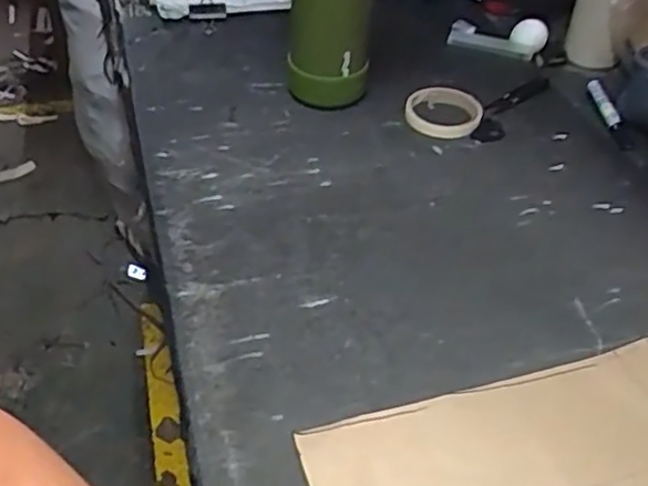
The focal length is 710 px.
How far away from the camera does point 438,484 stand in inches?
19.27

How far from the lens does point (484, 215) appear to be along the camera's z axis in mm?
705

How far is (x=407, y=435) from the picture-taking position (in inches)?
20.34

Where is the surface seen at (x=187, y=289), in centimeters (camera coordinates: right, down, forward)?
(-11.7, 4.0, 61.1)

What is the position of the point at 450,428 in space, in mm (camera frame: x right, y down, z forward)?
(93, 137, 524)

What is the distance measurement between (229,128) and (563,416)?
464 mm

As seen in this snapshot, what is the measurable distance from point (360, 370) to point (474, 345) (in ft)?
0.319

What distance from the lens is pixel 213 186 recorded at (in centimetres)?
71.2

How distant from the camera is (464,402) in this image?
0.543 m

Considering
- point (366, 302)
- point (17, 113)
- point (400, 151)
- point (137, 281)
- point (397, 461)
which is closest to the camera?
point (397, 461)

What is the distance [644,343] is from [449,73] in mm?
421

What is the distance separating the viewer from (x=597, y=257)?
666 mm

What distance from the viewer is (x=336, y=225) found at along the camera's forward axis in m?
0.678

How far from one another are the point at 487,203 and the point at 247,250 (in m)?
0.250

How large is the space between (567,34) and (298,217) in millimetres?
535

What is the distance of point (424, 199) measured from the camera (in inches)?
28.16

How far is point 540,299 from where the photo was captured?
626 mm

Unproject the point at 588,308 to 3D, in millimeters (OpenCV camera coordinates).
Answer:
(232, 57, 624)

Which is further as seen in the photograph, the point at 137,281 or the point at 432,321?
the point at 137,281

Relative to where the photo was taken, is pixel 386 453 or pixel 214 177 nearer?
pixel 386 453

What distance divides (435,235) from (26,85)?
2366 mm

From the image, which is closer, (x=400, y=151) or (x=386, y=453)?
(x=386, y=453)

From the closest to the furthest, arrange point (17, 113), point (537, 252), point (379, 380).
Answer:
point (379, 380)
point (537, 252)
point (17, 113)
